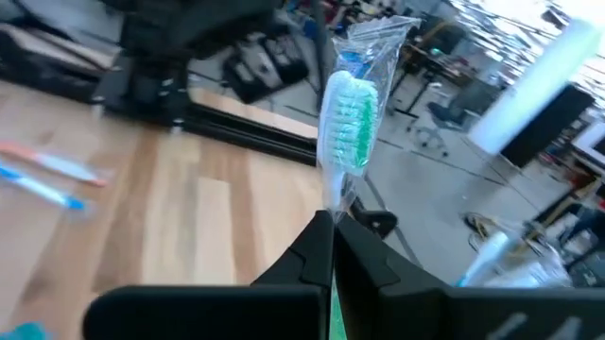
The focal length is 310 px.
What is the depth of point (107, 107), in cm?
43.5
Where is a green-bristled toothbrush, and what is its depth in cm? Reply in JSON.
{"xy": [350, 121], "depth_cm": 10.3}
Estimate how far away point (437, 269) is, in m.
2.112
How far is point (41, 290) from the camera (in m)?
0.246
